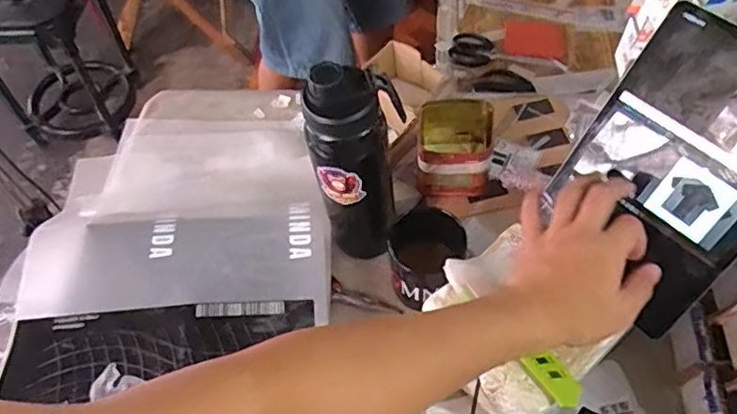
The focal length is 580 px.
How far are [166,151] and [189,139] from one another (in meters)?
0.035

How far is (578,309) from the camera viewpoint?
42.3 centimetres

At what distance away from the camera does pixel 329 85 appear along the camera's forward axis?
1.581 feet

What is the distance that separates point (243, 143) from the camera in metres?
0.797

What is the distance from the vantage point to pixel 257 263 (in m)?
0.616

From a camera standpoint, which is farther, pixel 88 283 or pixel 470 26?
pixel 470 26

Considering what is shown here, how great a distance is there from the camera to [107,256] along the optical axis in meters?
0.620

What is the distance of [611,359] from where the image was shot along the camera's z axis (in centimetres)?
60.1

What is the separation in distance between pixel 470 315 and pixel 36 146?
1.853m

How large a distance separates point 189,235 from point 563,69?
59.7 cm

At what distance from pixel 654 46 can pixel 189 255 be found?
49.6cm

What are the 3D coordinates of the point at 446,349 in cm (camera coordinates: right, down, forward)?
(5.4, 9.8, 39.7)

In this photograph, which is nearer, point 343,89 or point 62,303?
point 343,89

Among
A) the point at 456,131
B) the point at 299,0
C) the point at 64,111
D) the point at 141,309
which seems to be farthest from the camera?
the point at 64,111

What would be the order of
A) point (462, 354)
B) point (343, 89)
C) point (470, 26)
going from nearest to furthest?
point (462, 354) < point (343, 89) < point (470, 26)

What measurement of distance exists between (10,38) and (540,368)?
1.575 meters

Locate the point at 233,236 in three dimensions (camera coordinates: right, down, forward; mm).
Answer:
(-149, 33, 637)

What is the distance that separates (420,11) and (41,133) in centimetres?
126.4

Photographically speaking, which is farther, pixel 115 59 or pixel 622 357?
pixel 115 59

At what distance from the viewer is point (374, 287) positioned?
27.16 inches

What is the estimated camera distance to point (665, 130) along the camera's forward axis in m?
0.500

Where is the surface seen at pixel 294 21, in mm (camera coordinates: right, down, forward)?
(-164, -413, 1284)

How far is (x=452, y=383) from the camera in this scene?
0.405 metres
